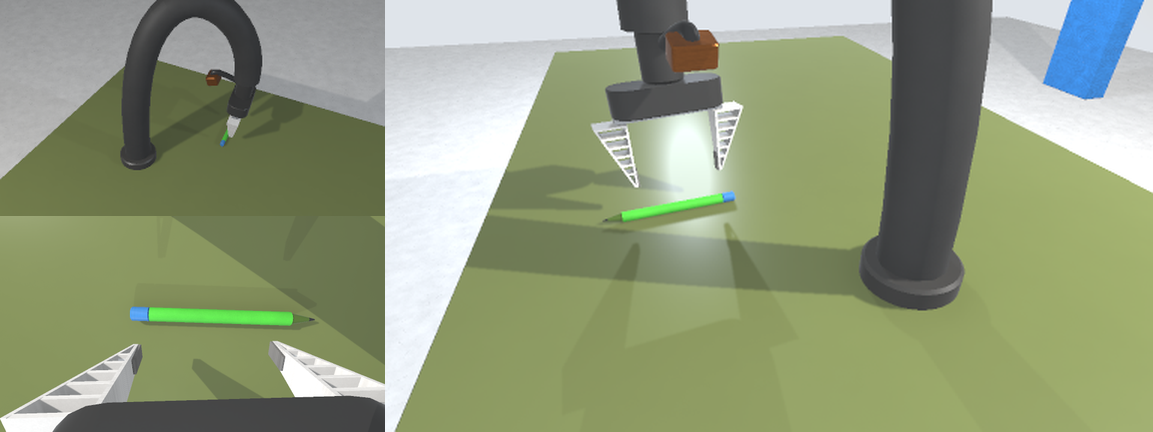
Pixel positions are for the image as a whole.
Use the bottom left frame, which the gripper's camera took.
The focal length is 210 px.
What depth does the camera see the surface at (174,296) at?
16.6 cm
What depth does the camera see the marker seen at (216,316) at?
16.0 cm
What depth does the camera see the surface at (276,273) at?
16.2 cm
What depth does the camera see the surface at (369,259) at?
16.0 cm
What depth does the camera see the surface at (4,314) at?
16.8 cm
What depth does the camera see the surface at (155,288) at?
16.4 cm
